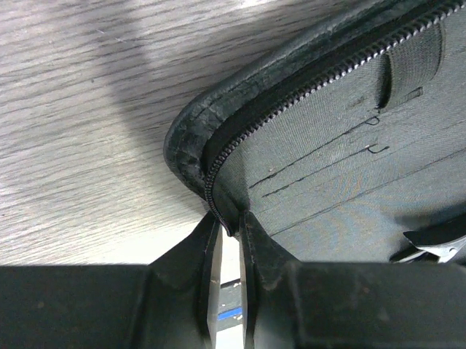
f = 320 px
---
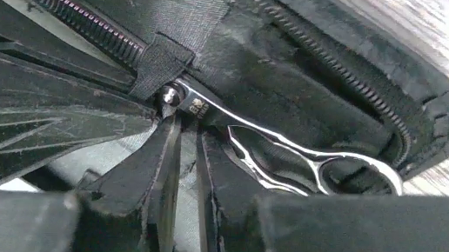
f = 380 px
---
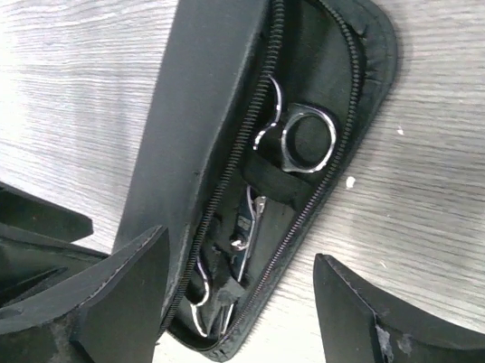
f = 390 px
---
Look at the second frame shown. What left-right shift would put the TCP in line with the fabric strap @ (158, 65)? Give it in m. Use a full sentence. The lateral shift required before the jaws line up with the fabric strap @ (158, 65) is 0.010 m to the left.
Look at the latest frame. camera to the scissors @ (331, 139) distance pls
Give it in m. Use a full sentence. The scissors @ (331, 139) sits 0.160 m from the camera.
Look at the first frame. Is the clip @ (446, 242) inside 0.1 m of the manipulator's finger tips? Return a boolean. False
